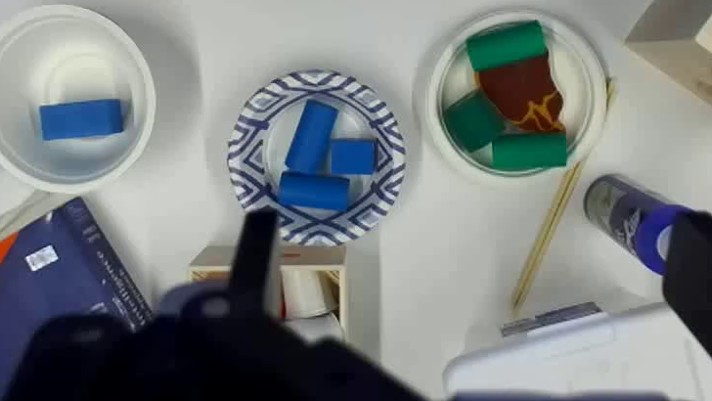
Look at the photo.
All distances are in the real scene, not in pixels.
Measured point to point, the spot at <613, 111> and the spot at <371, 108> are 8 inches apart.
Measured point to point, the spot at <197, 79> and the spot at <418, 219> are 9 inches apart.
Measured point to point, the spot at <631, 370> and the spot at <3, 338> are 21 inches apart.
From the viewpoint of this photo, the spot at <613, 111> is 25 inches away.
